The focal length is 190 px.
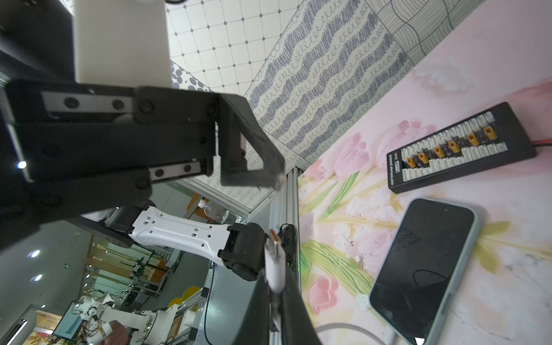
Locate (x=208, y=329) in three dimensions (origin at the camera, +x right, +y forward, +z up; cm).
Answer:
(-19.9, 59.6, -46.5)

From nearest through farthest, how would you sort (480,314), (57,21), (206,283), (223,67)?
(57,21), (480,314), (223,67), (206,283)

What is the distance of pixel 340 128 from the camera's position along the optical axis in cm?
56.1

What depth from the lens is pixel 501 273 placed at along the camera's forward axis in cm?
17.8

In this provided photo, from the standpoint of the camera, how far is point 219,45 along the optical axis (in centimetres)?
45.8

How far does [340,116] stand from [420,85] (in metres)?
0.196

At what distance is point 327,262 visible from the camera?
1.146 ft

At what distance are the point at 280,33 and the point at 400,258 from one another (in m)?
0.456

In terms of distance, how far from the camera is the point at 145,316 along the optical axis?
0.841 meters

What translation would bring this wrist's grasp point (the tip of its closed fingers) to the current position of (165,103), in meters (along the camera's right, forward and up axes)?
(-0.069, 0.028, 0.089)

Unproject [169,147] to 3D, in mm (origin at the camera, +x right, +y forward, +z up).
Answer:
(-73, 137, 14)

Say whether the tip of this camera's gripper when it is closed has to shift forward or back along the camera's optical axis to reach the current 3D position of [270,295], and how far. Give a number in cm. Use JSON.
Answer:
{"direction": "back", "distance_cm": 1.8}

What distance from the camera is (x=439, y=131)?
27.3 cm

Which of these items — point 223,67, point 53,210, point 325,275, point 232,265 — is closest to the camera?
point 53,210

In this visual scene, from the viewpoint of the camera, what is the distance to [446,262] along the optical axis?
0.204 metres

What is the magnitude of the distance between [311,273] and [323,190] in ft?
0.572

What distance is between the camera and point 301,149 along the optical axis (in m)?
0.612

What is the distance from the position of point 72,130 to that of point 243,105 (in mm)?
96

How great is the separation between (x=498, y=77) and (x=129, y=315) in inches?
49.97

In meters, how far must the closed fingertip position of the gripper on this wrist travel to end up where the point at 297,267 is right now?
0.349

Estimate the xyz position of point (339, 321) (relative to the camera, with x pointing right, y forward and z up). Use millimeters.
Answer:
(96, 281, -208)

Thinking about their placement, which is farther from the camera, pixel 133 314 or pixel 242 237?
pixel 133 314

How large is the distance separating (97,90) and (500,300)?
34.3 centimetres

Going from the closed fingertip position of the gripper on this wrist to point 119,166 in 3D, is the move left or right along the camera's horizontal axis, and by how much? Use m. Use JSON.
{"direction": "left", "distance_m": 0.097}

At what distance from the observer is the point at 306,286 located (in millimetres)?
364

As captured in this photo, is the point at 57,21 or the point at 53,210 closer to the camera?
the point at 53,210
